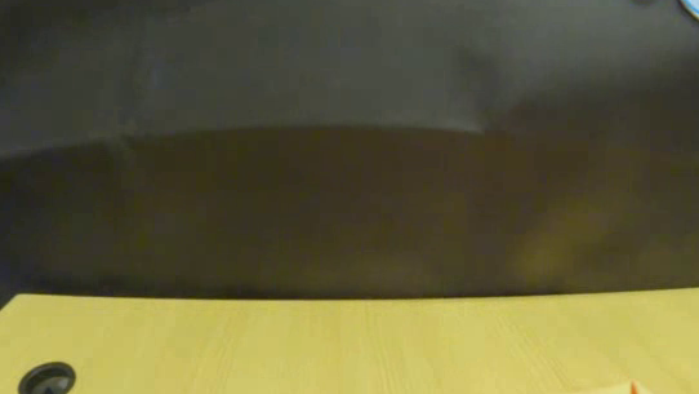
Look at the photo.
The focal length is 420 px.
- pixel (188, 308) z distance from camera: 35 cm
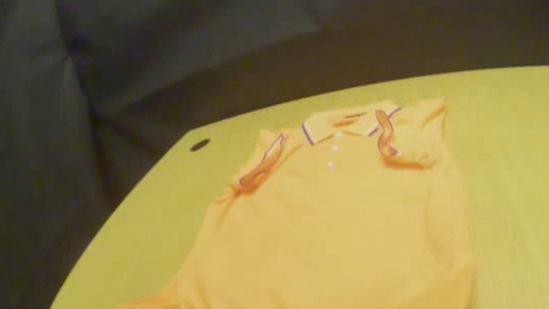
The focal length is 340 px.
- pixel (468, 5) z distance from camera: 54 cm
